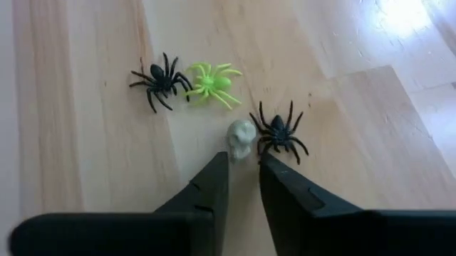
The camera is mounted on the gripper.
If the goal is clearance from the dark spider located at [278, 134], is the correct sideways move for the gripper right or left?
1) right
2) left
2
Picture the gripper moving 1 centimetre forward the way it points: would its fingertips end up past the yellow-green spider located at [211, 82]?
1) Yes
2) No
2
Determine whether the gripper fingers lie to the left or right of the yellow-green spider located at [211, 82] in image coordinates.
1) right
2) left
1
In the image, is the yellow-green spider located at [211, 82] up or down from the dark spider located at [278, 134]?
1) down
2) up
2
